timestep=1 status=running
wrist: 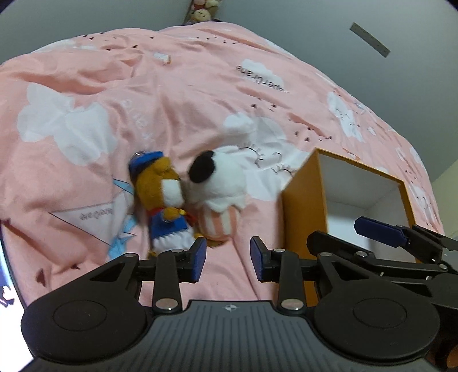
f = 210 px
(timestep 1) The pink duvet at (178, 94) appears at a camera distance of twelve inches.
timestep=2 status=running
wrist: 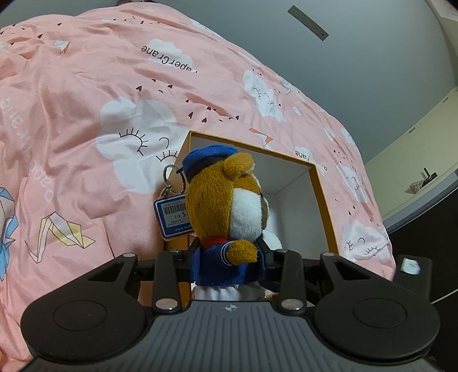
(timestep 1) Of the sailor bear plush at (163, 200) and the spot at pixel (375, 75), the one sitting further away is the spot at pixel (375, 75).
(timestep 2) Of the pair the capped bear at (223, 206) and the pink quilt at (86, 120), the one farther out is the pink quilt.
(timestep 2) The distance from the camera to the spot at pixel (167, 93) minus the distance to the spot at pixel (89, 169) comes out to five inches.
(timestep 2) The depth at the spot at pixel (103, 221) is ten inches.
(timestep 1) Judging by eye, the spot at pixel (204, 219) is ten inches from the camera.
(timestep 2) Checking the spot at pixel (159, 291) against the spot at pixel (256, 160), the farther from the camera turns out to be the spot at pixel (256, 160).
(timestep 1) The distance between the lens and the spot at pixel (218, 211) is ten inches.
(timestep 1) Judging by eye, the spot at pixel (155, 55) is fifteen inches from the camera.
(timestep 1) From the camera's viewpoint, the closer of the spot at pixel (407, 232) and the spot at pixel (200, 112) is the spot at pixel (407, 232).
